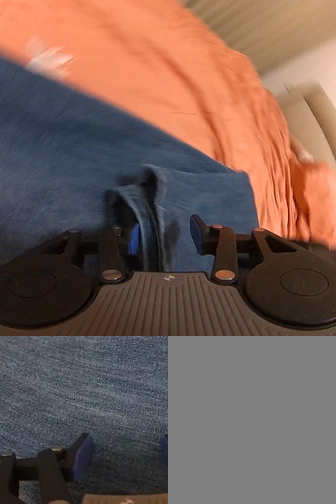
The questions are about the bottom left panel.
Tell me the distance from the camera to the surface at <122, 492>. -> 5.7 inches
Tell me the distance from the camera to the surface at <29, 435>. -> 7.4 inches
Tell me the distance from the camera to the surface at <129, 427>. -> 6.7 inches
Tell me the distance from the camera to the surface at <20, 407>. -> 7.7 inches
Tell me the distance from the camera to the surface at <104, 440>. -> 6.8 inches
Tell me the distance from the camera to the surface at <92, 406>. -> 7.1 inches
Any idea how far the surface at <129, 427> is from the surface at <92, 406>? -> 1.3 inches
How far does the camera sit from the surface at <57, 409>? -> 7.4 inches
